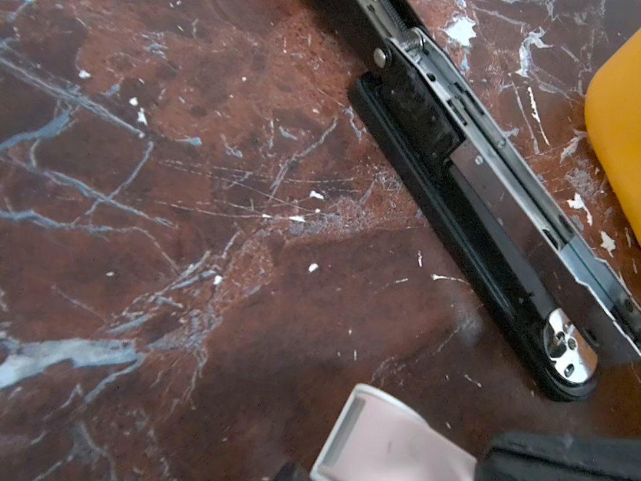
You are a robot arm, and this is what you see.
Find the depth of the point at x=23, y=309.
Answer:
120 mm
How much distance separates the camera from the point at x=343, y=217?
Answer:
149 mm
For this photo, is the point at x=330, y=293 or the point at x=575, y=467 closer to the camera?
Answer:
The point at x=575, y=467
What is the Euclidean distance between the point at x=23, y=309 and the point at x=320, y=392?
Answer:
83 mm
